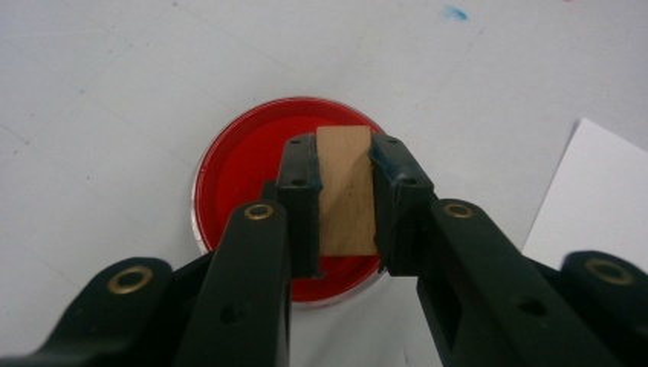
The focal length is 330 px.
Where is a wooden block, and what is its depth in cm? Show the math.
Pixel: (347, 222)
Edge pixels: (342, 128), (348, 254)
Size in pixels = √((348 − 342)² + (254 − 128)²) = 126 px
True size ≈ 3.8 cm
Distance from the camera = focal length × true size ÷ size in pixels = 330 × 3.8 ÷ 126 = 10.0 cm
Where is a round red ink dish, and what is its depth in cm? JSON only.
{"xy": [242, 158], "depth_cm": 12.4}
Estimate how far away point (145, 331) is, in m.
0.05
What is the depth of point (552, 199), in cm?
13.7
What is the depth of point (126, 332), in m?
0.05
